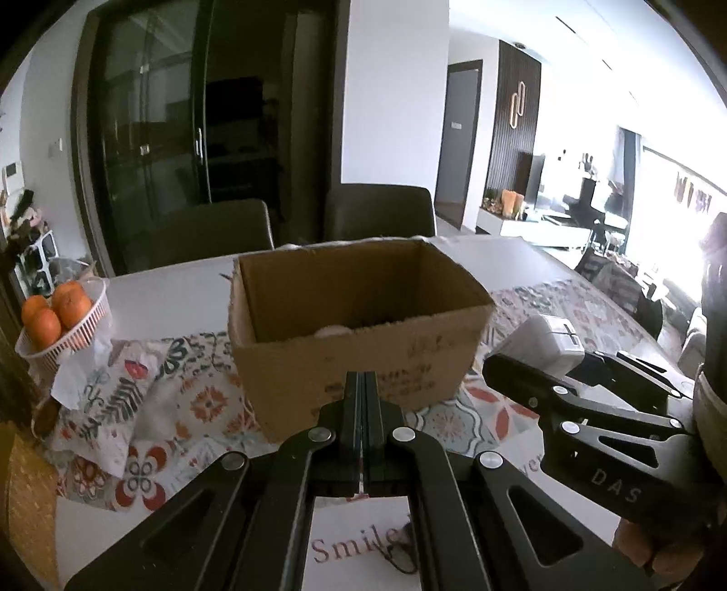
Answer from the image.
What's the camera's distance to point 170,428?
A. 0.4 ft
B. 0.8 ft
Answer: B
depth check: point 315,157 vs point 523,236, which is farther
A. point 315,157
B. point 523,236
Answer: B
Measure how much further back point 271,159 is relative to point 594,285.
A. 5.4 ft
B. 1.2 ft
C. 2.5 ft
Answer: C
